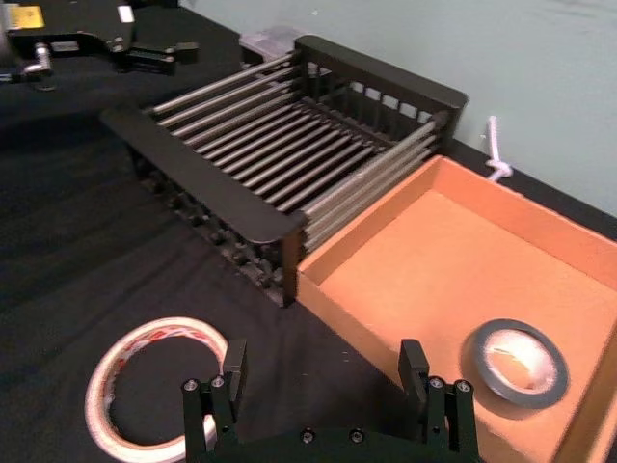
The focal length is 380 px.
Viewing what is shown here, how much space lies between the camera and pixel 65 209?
36.5 cm

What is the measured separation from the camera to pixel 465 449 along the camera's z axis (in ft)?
0.44

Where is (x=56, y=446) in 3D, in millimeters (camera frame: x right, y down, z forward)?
(-153, 126, 227)

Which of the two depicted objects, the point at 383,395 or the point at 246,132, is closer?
the point at 383,395

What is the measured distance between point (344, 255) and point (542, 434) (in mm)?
179

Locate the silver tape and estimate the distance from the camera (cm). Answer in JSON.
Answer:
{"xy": [474, 361], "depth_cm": 24.3}

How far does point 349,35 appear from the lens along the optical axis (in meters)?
0.52

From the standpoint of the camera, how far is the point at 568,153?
1.270 ft

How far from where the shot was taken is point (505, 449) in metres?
0.20

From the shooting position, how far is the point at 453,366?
266 mm

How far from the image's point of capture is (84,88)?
0.53m

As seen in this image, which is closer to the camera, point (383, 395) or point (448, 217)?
point (383, 395)

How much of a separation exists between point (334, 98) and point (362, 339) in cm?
30.6

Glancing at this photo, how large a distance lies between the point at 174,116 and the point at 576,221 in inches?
16.02

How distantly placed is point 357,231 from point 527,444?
18.1 cm

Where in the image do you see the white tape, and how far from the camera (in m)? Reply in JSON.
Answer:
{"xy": [165, 331], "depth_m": 0.274}

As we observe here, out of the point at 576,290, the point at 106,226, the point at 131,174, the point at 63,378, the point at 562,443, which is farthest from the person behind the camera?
the point at 131,174

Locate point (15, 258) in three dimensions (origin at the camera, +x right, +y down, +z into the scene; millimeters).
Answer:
(-254, 18, 324)

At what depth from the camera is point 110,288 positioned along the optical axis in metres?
0.30
